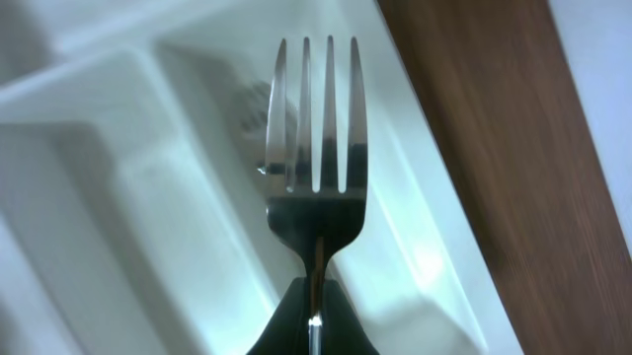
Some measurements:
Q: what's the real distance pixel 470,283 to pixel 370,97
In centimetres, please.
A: Somewhere around 12.7 centimetres.
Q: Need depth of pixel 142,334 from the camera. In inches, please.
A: It's 8.5 inches away.
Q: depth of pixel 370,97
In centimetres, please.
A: Maybe 18.3 centimetres.
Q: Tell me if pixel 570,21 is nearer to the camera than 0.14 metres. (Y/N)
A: N
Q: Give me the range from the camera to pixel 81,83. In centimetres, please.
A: I'd say 17.0 centimetres.
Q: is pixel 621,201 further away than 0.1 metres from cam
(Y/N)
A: Y
